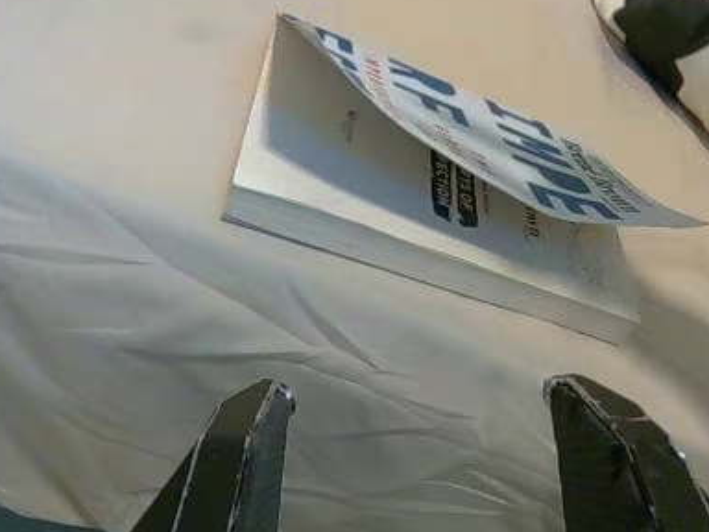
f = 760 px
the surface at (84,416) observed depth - 32.9 centimetres.
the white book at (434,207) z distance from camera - 32.7 centimetres.
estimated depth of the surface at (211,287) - 29.3 centimetres.
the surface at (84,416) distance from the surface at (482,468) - 17.5 centimetres.
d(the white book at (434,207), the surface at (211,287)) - 10.1 centimetres.
